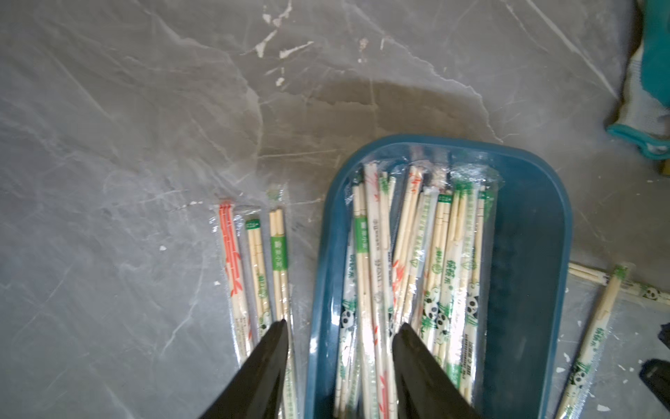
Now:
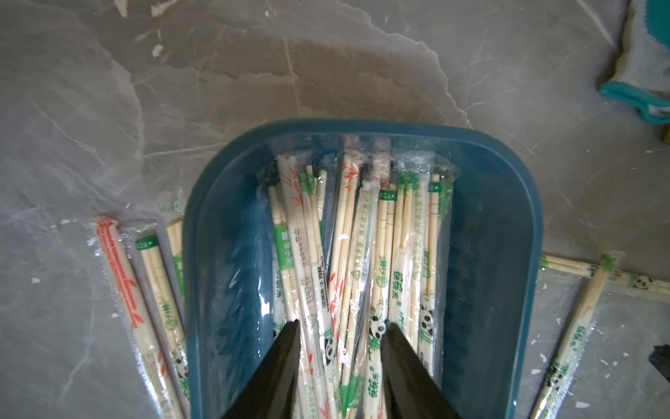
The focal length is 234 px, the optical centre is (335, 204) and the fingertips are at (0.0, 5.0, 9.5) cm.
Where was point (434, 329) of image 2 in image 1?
[478, 313]
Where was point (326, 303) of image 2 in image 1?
[391, 283]
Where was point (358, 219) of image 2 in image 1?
[419, 217]
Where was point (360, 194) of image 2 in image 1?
[421, 197]
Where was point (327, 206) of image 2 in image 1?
[394, 205]
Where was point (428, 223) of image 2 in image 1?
[476, 223]
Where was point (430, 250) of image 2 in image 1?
[476, 245]
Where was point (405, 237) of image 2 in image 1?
[459, 232]
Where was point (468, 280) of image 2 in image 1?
[506, 271]
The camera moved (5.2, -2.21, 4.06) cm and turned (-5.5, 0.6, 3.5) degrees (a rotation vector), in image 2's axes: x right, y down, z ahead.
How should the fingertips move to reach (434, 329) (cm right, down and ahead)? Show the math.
In image 1: (478, 313)
Lens distortion: small
With the camera's turn undone = (478, 313) rotated by (5.5, -0.6, -3.5) degrees = (475, 278)
Disparity in y = 278 - 329 = -51 px
Pixels from centre = 278 - 204 = 74 px
Depth = (focal length * move down - pixels from centre * move ahead) / disparity = (234 * (-2.21) - 74 * 4.06) / (-51) = (-517.14 - 300.44) / (-51) = -817.58 / (-51) = 16.0 cm
Right of the camera: about 6.8 cm
Down from the camera: about 8.0 cm
Offset = (right, down, depth) - fingertips = (6.8, 8.0, 16.0) - (0.0, 5.0, 9.5) = (6.8, 3.0, 6.5) cm
If I closed now, would that point be between the fingertips? no
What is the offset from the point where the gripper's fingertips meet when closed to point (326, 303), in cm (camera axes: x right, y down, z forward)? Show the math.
In image 1: (391, 283)
Lens distortion: small
With the camera's turn undone = (391, 283) rotated by (5.5, -0.6, -3.5) degrees = (391, 255)
Disparity in x = 391 - 326 = 65 px
Pixels from centre = 391 - 335 = 56 px
Depth = (focal length * move right - pixels from centre * move ahead) / disparity = (234 * 5.2 - 56 * 4.06) / 65 = (1216.8 - 227.36) / 65 = 989.44 / 65 = 15.2 cm
Right of the camera: about -0.6 cm
Down from the camera: about 6.1 cm
Offset = (right, down, depth) - fingertips = (-0.6, 6.1, 15.2) - (0.0, 5.0, 9.5) = (-0.6, 1.1, 5.7) cm
If I closed now, would that point be between the fingertips? no
